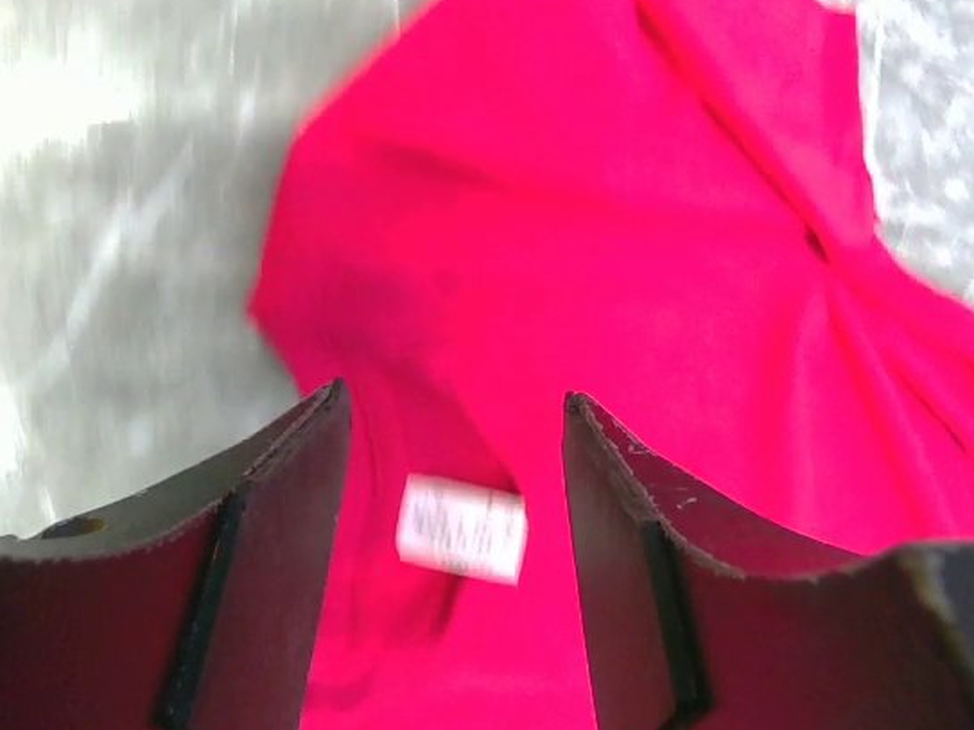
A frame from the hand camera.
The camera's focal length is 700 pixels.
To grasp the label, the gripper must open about 3.1 centimetres.
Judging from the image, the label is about 4.5 centimetres long.
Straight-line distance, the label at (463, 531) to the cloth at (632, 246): 12.0 centimetres.
